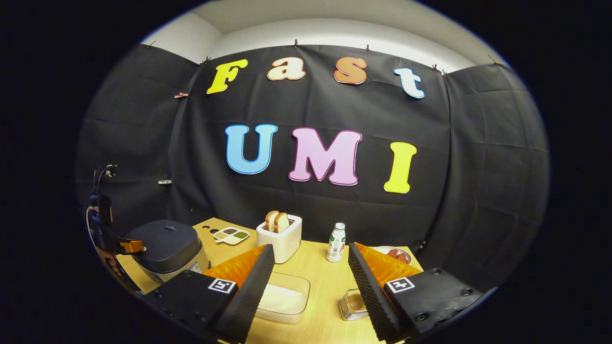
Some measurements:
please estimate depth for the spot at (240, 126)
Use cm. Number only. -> 81.2
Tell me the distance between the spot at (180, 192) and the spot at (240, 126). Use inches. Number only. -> 24.6
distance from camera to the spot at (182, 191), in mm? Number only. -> 784
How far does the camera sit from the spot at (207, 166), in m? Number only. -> 0.790
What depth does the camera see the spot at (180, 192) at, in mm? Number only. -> 786
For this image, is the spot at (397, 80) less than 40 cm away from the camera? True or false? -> False.
